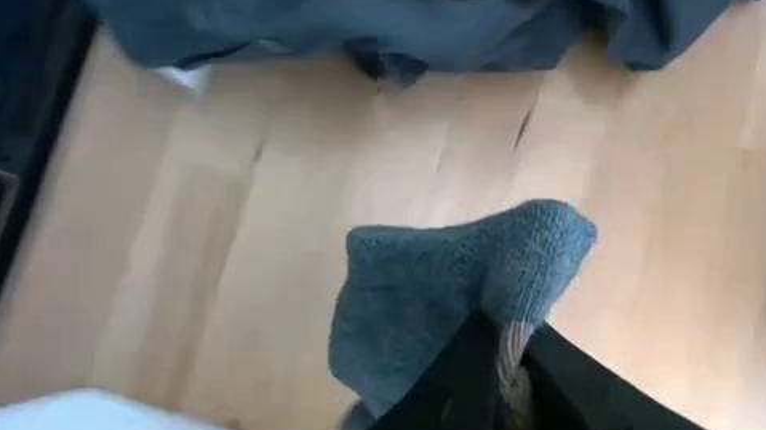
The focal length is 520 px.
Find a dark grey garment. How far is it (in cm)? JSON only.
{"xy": [416, 21], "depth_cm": 22.0}
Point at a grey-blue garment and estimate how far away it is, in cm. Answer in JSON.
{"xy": [494, 264], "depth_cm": 10.3}
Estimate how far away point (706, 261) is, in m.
0.337
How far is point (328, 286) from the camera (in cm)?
28.7
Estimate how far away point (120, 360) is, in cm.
26.4
